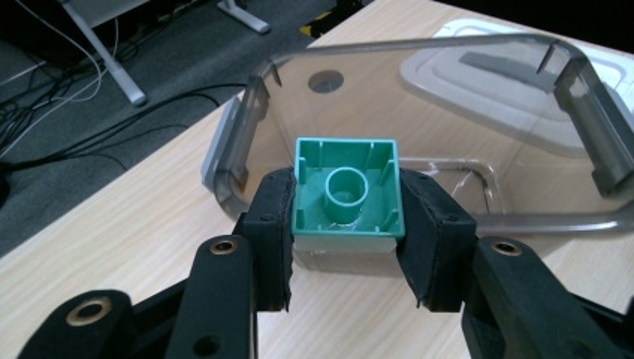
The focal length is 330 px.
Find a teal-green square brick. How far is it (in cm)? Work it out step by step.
Pixel: (349, 187)
Edges: (348, 139), (348, 250)
Size in the image = 250 - 139 = 111 px
Real size ≈ 3.6 cm
Depth = focal length * real size / size in the image = 330 * 3.6 / 111 = 10.7 cm
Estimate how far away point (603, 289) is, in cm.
24.8
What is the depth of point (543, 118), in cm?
25.1
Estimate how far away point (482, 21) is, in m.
0.456
